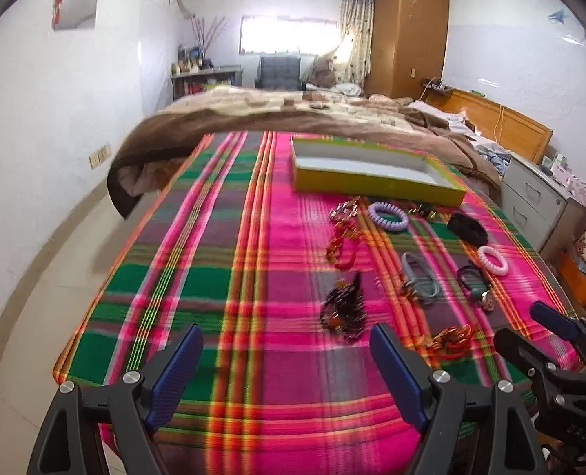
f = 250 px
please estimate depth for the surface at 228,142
47.3 centimeters
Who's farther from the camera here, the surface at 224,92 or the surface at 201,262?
the surface at 224,92
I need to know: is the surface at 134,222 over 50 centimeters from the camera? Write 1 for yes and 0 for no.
1
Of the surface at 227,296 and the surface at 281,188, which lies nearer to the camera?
the surface at 227,296
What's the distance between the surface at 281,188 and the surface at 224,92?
129.1 centimeters
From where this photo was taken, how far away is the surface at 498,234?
30.6 centimeters
